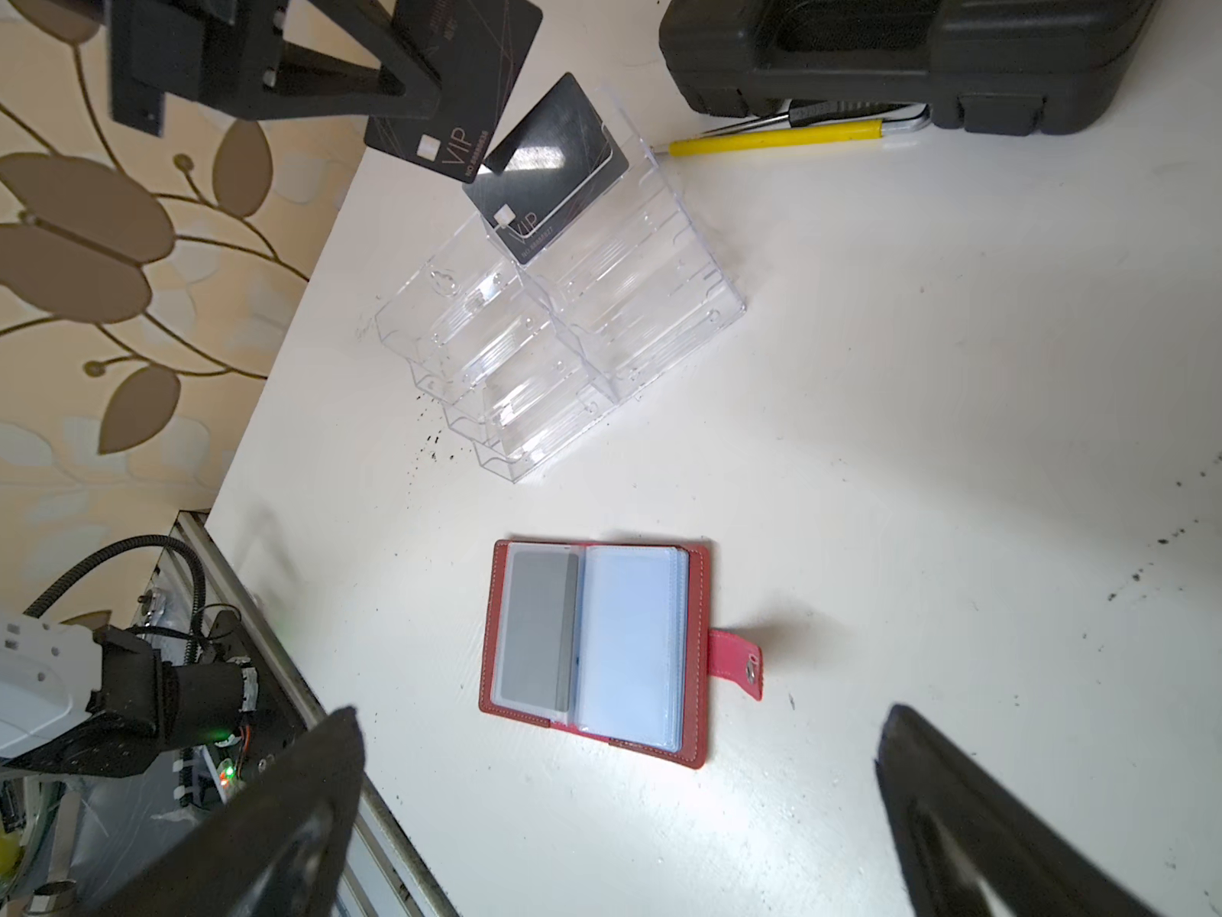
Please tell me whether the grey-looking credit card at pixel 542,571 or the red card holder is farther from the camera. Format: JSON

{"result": "grey-looking credit card"}

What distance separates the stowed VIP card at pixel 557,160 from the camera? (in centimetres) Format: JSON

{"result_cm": 27.7}

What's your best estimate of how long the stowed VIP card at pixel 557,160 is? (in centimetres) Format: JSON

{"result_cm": 7.9}

